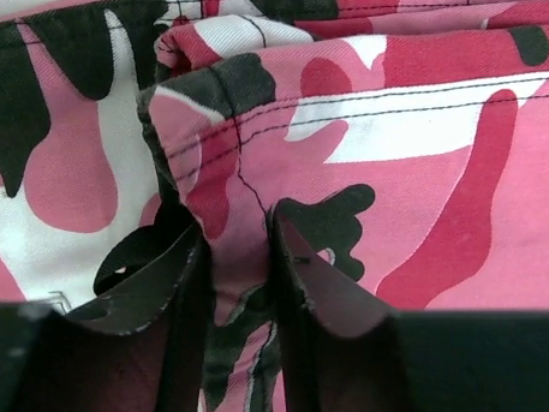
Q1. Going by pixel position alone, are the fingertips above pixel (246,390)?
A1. yes

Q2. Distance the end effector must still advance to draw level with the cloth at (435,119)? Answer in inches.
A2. around 1.2 inches

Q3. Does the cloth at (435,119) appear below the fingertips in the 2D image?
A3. no

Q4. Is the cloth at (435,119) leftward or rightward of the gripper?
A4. right

